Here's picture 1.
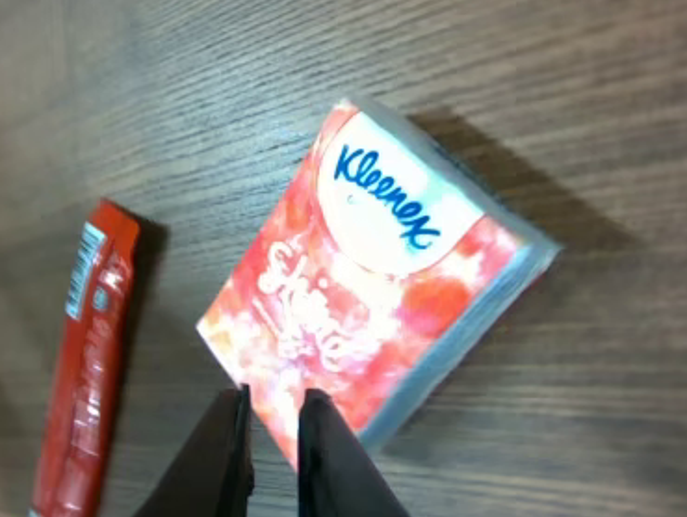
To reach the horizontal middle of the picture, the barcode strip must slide right.
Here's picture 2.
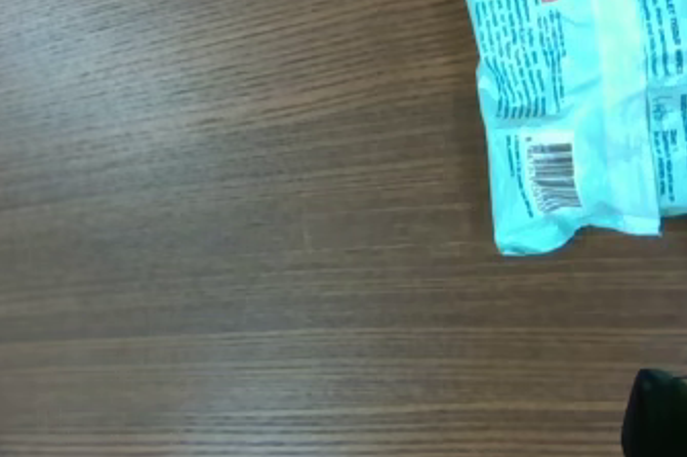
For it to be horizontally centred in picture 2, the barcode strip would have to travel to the left.
